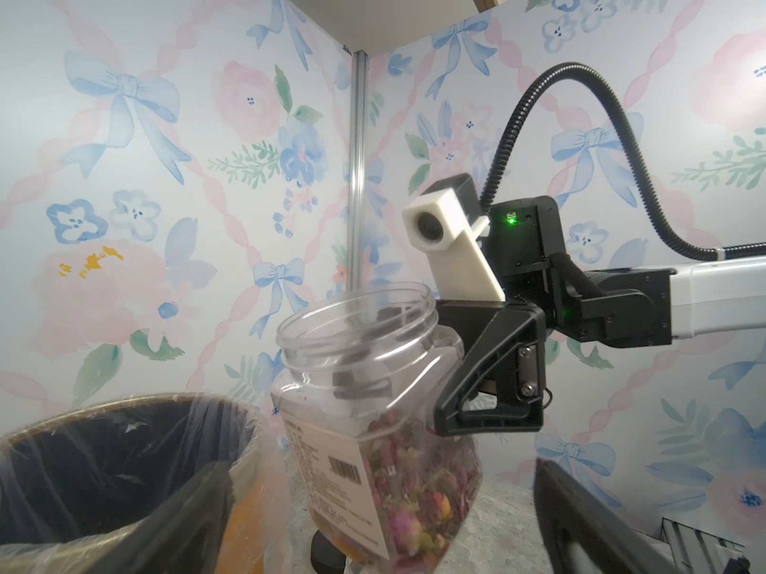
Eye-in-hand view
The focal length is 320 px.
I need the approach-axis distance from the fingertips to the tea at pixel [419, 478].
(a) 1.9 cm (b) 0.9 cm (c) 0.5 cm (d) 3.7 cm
d
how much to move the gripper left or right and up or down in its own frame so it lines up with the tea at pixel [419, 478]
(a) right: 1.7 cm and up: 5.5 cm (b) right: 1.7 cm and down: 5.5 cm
b
